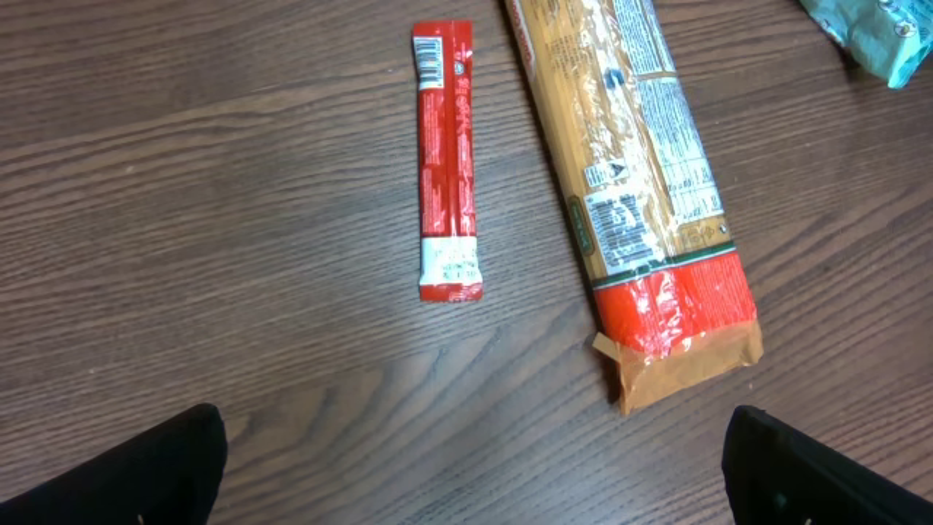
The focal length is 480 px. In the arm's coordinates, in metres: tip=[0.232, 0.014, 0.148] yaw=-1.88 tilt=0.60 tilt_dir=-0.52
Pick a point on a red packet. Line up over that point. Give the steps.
Red packet: at (452, 279)
Where the gripper would land: (422, 364)
Offset right in the image ~ 0.014 m
Offset up in the image ~ 0.044 m
Image right, in the arm's axes = (cos(yaw), sin(yaw)) = (cos(-1.88), sin(-1.88)) = (-0.304, -0.953)
Image up, in the arm's axes = (-sin(yaw), cos(yaw)) = (0.953, -0.304)
Move = offset right * image right + offset up * image up = 0.014 * (-0.304, -0.953) + 0.044 * (0.953, -0.304) = (0.038, -0.027) m
Target = tip + move = (0.232, 0.014) + (0.038, -0.027) = (0.270, -0.013) m
Distance to move = sqrt(0.038**2 + (-0.027)**2) = 0.047 m
Lined up before moving (within 0.02 m)? 0.047 >= 0.02, so no
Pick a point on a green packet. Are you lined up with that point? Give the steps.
Green packet: at (882, 28)
Where the gripper would land: (422, 364)
Offset right in the image ~ 0.272 m
Offset up in the image ~ 0.202 m
Image right, in the arm's axes = (cos(yaw), sin(yaw)) = (cos(-1.88), sin(-1.88)) = (-0.304, -0.953)
Image up, in the arm's axes = (-sin(yaw), cos(yaw)) = (0.953, -0.304)
Move = offset right * image right + offset up * image up = 0.272 * (-0.304, -0.953) + 0.202 * (0.953, -0.304) = (0.110, -0.321) m
Target = tip + move = (0.232, 0.014) + (0.110, -0.321) = (0.342, -0.307) m
Distance to move = sqrt(0.110**2 + (-0.321)**2) = 0.339 m
Lined up (within 0.02 m)? 0.339 >= 0.02, so no
